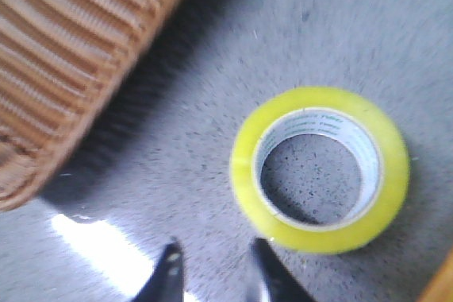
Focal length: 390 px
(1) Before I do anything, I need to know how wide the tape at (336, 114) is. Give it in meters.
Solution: roughly 0.112 meters
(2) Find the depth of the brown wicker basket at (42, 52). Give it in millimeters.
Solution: About 350 millimeters.
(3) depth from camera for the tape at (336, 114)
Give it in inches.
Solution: It's roughly 10.4 inches from the lens.
